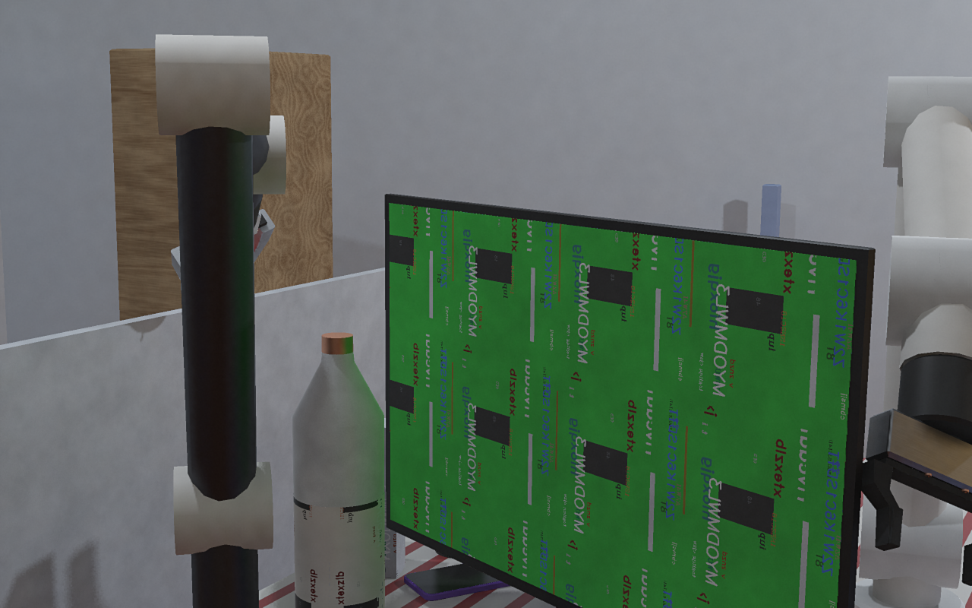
Q: Estimate how far the bottle @ [339, 486] lies from the point at [866, 593] in the physical scene.
A: 0.56 metres
Q: Along the viewing direction, how far away is the bottle @ [339, 486]?
A: 1.18 metres
Q: Taking depth into account, what's the distance between the point at [249, 270] and the point at [379, 606]?
A: 0.37 metres
Q: nearer the camera? the point at [866, 593] or the point at [296, 234]
A: The point at [866, 593]
